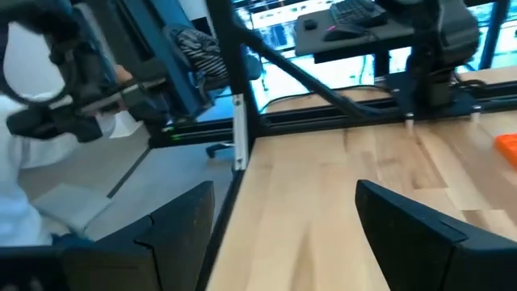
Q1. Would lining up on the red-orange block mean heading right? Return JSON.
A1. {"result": true}

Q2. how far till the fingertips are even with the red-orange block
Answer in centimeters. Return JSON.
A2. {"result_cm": 26.0}

